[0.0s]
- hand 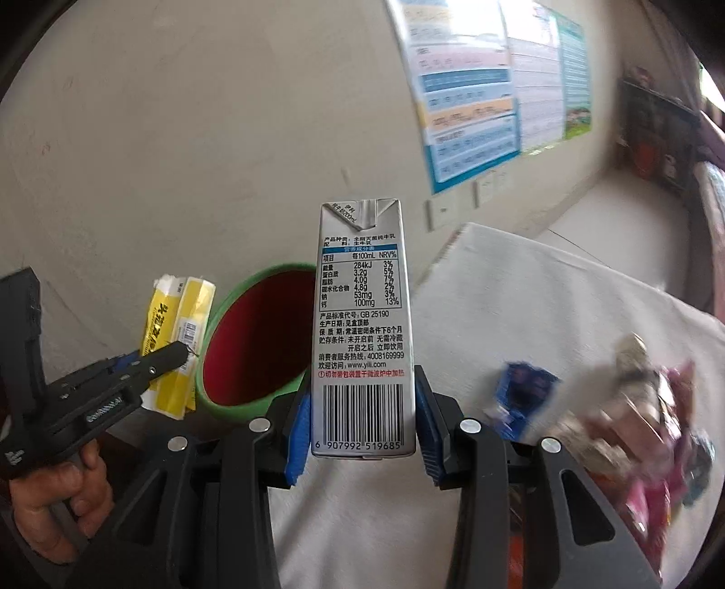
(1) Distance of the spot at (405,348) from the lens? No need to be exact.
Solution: 101 mm.
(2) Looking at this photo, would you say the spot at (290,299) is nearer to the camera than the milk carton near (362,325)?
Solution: No.
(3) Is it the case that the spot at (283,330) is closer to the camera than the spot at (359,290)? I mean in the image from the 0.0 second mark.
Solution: No.
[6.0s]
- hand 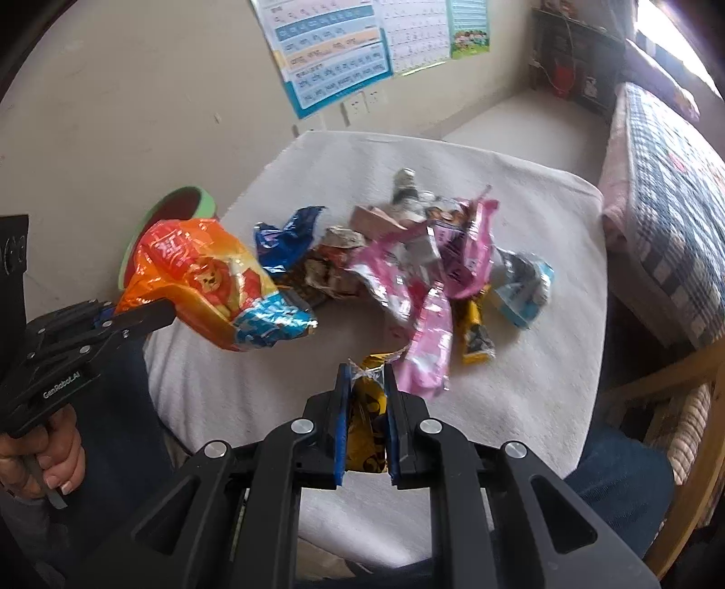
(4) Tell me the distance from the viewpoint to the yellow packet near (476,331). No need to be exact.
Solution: 216 mm.
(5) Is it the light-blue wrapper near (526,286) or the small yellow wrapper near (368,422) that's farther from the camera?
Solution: The light-blue wrapper.
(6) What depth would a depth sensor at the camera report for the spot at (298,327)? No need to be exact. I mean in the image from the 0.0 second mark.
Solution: 473 mm.
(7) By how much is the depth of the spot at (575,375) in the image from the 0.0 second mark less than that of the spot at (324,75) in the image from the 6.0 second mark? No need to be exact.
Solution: 350 mm.
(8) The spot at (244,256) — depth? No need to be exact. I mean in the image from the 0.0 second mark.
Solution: 459 mm.
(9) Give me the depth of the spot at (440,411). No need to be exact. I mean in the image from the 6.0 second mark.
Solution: 218 mm.
